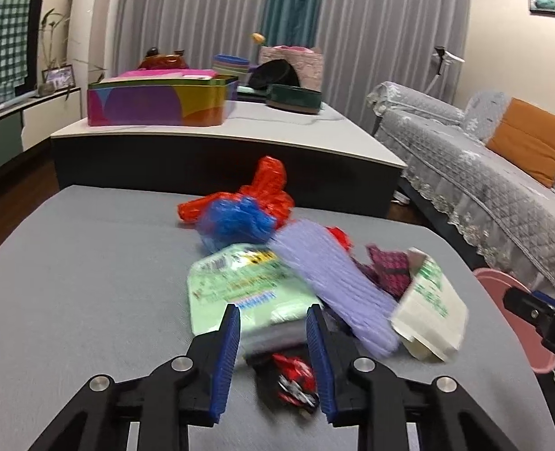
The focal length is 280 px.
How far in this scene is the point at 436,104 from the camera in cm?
157.1

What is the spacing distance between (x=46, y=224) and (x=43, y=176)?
4.395ft

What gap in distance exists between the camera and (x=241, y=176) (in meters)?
0.398

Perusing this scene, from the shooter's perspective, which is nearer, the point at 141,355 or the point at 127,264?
the point at 141,355

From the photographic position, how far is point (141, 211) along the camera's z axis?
0.355 metres

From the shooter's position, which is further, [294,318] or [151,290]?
[151,290]

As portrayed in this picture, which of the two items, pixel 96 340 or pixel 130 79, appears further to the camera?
pixel 130 79

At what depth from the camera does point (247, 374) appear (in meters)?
0.193

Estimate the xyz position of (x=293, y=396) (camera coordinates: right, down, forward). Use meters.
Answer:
(0.011, 0.115, 0.162)

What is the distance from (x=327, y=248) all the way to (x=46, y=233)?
0.362 metres

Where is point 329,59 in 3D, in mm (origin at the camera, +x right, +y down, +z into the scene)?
(404, -1308, 1877)

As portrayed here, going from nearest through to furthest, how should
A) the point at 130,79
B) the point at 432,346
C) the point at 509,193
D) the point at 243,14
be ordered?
the point at 432,346, the point at 130,79, the point at 509,193, the point at 243,14

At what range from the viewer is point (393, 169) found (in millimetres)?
400

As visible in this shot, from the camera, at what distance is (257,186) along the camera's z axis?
0.330 metres

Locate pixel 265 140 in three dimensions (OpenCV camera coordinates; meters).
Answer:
(-0.017, -0.119, 0.373)

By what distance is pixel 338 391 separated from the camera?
0.064 metres

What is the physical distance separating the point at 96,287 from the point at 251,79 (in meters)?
0.730

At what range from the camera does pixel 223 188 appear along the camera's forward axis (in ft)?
1.333

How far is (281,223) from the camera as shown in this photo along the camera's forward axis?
329 mm

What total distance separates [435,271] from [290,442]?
0.200m

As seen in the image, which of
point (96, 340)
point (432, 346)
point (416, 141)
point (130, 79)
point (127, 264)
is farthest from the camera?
point (416, 141)

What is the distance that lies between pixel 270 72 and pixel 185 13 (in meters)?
1.637

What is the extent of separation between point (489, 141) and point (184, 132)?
5.376 feet
